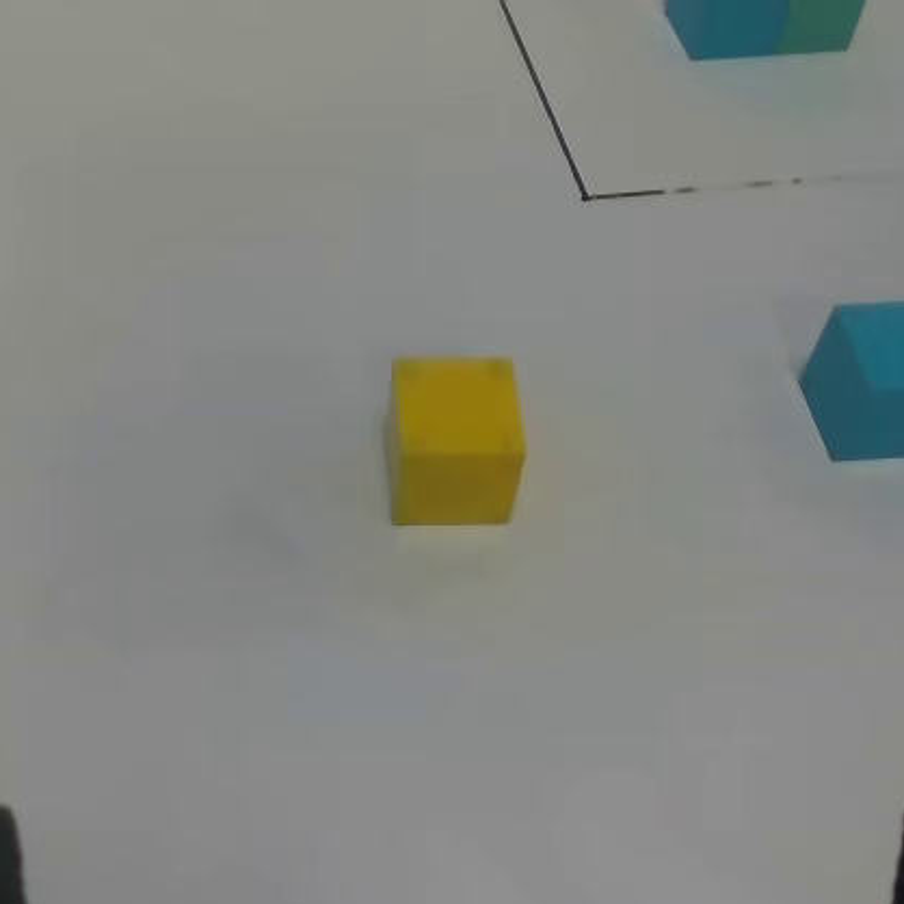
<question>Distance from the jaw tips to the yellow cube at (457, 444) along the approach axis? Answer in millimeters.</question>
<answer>about 286 mm</answer>
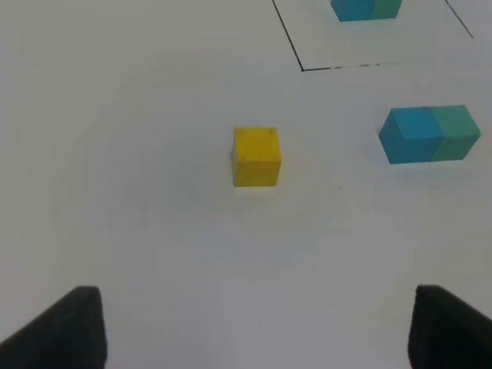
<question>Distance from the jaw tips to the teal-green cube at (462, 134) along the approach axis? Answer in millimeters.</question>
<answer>about 333 mm</answer>
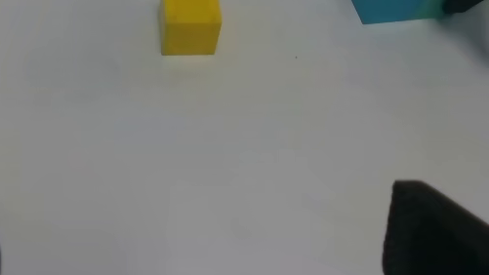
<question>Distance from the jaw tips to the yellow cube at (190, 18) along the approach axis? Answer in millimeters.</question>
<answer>about 287 mm</answer>
